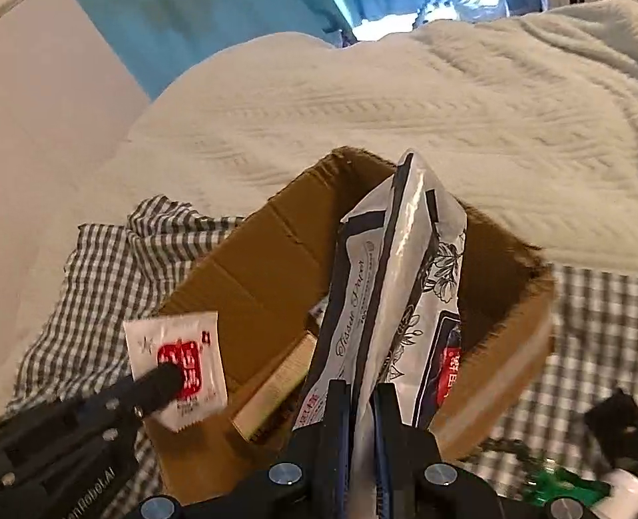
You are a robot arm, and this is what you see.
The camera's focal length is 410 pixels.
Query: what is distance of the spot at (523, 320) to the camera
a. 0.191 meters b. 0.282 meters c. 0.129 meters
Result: a
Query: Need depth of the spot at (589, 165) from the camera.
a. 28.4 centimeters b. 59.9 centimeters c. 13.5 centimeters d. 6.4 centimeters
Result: a
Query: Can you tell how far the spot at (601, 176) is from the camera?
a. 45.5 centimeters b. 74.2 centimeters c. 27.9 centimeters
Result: c
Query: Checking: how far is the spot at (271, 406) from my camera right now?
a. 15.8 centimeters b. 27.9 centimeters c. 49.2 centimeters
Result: b
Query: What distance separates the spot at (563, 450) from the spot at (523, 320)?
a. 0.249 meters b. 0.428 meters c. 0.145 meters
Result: c
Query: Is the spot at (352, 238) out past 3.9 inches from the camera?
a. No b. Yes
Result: b
